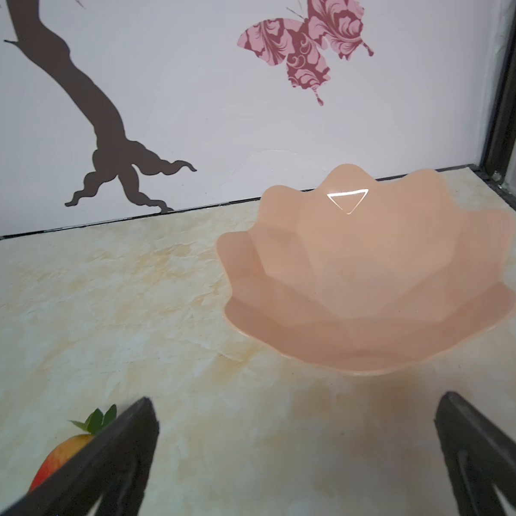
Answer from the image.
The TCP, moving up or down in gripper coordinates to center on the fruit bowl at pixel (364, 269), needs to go 7.8 centimetres down.
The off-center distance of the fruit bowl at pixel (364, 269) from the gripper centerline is 7.2 centimetres right.
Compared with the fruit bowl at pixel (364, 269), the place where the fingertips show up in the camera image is lower.
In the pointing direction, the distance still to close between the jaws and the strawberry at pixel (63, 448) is 5.8 centimetres.
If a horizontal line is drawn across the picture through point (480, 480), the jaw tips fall above it.
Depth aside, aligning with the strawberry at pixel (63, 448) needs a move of 16.5 centimetres left and 11.8 centimetres down.
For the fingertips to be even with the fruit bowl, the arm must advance 22.3 centimetres.
